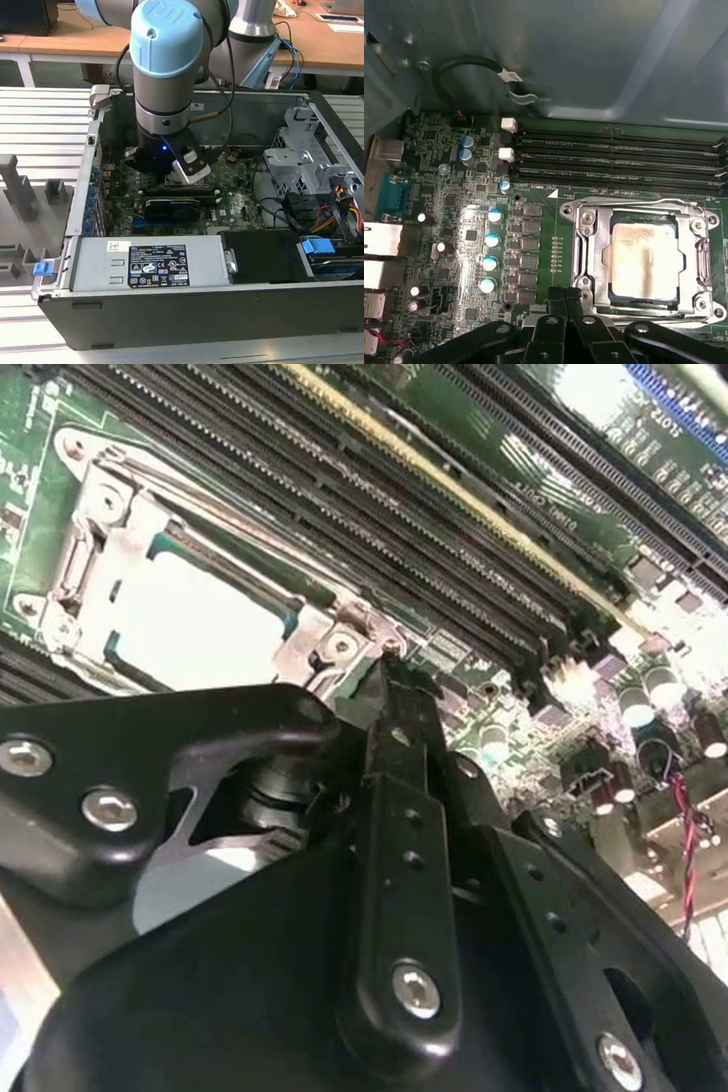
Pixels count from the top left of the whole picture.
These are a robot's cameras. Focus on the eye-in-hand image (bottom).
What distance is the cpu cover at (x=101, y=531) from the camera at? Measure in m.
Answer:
~0.156 meters
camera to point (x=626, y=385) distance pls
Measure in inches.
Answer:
~4.8 inches
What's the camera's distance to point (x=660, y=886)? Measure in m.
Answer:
~0.184 meters
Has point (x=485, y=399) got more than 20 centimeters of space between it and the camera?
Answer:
no
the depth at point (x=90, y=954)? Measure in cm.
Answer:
~6.4 centimeters
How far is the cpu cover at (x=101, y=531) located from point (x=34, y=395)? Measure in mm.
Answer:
~33 millimeters
